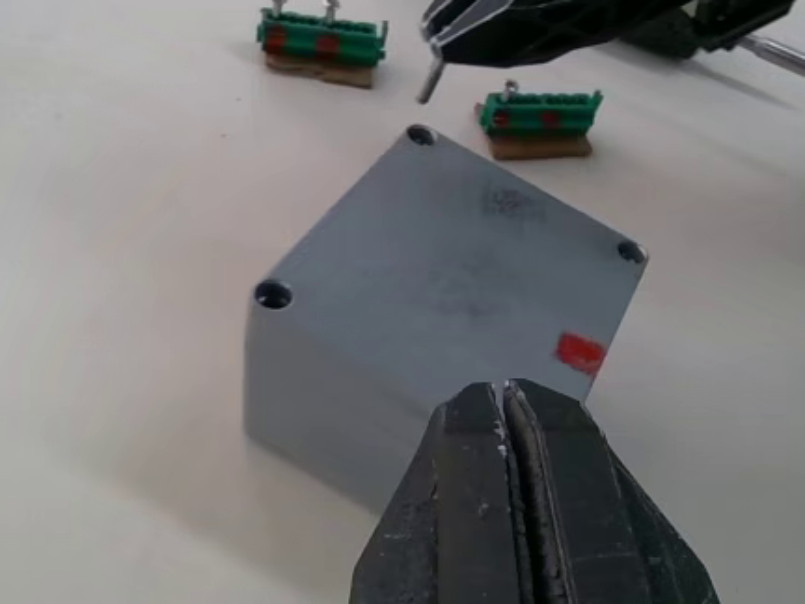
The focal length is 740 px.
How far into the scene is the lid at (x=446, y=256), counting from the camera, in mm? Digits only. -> 166
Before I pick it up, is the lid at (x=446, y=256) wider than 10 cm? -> no
